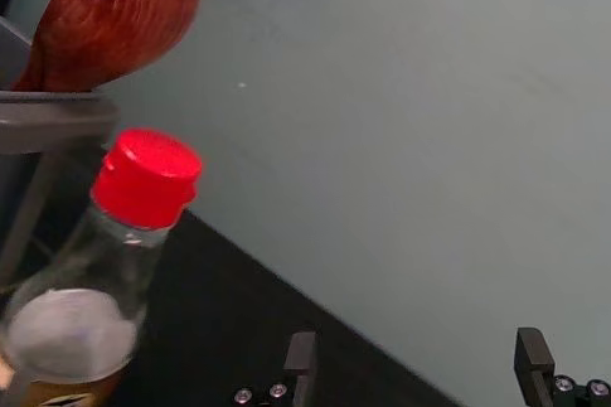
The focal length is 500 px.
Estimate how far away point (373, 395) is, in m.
0.39
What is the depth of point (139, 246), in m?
0.17
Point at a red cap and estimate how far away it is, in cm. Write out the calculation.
Position in the image: (144, 188)
Opposite edges: (126, 223), (170, 136)
Size in the image = √((170 - 126)² + (223 - 136)²) = 97 px
True size ≈ 3.3 cm
Depth = focal length × true size / size in the image = 500 × 3.3 / 97 = 17.0 cm
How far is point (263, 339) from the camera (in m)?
0.37
